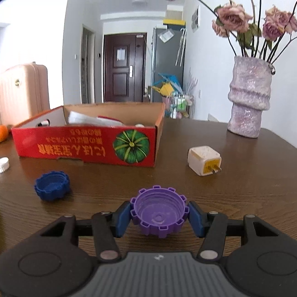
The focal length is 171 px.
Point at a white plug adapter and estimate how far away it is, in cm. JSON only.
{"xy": [203, 161], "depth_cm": 25.1}
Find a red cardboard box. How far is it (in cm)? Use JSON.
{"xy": [86, 146], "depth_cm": 26.6}
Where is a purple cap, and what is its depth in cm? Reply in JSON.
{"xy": [159, 213], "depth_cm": 13.7}
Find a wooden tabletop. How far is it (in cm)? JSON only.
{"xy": [262, 194], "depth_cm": 22.6}
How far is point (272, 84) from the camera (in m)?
0.54
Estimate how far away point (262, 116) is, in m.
0.65
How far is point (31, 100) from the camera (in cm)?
39.8
